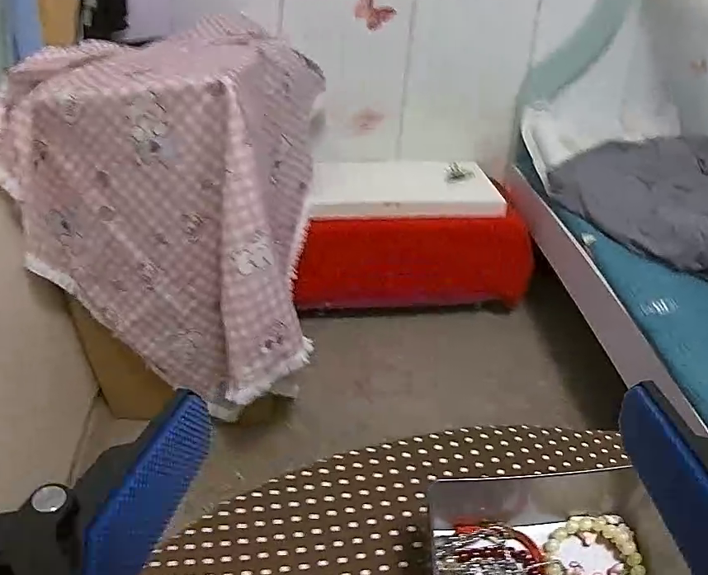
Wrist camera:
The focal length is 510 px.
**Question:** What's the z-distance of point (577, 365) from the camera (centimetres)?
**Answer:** Approximately 139.8 cm.

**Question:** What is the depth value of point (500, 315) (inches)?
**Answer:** Looks like 62.8 in.

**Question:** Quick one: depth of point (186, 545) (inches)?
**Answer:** Roughly 11.2 in from the viewpoint.

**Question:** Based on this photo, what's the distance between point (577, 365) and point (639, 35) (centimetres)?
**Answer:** Close to 113.4 cm.

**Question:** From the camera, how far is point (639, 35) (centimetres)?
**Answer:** Looks like 137.6 cm.

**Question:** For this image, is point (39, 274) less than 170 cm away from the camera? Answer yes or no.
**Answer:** yes

